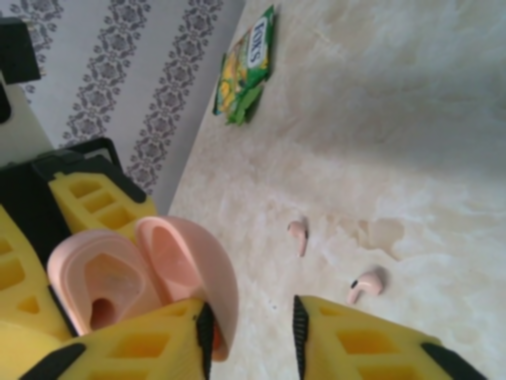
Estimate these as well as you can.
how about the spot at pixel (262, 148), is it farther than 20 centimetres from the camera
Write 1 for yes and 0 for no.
1
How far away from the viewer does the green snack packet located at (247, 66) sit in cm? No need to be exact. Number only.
48
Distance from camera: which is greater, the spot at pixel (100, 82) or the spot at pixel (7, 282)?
spot at pixel (100, 82)
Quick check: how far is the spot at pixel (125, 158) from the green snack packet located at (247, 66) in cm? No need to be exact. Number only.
35
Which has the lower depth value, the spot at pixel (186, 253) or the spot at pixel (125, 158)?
spot at pixel (186, 253)
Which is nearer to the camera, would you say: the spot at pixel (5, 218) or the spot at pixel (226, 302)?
spot at pixel (226, 302)
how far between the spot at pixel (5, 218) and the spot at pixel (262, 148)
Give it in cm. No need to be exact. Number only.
33
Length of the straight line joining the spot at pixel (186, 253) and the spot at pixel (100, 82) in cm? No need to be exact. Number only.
66
